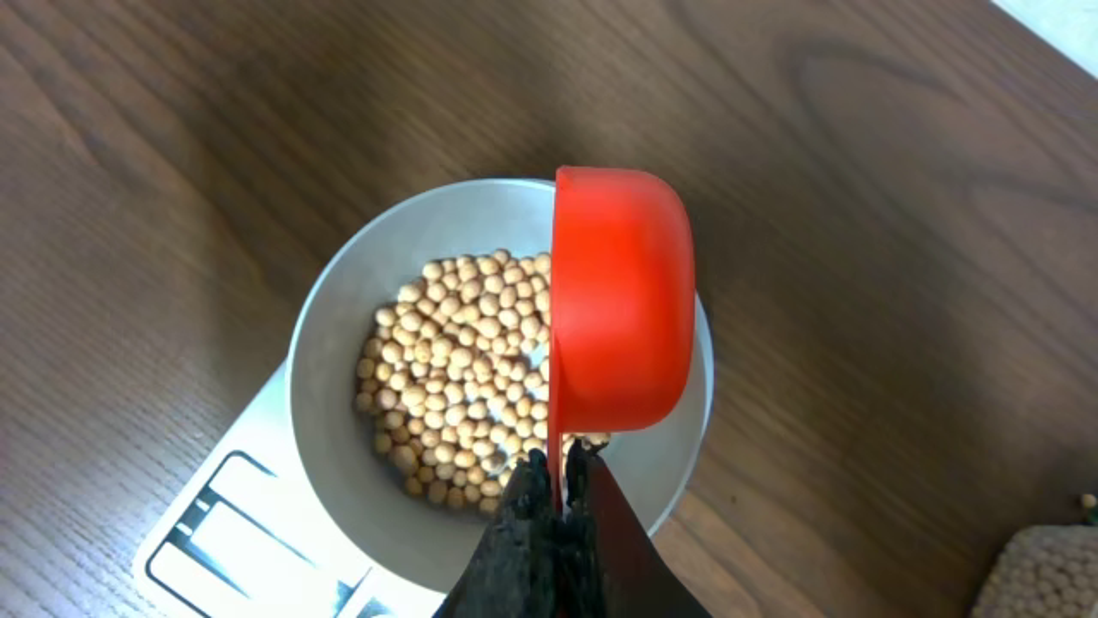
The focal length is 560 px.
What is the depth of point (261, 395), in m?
0.209
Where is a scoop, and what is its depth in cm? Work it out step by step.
Location: (623, 248)
Edges: (551, 337), (692, 341)
Apparent size = sqrt((692 - 551)^2 + (341 - 337)^2) = 141 px
Physical size: about 2.6 cm
Depth = focal length * physical size / apparent size = 560 * 2.6 / 141 = 10.3 cm
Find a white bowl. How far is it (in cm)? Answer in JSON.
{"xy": [470, 217], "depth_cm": 18.1}
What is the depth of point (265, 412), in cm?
20.9
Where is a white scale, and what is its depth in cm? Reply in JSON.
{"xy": [246, 555], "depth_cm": 20.3}
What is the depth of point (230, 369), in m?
0.229
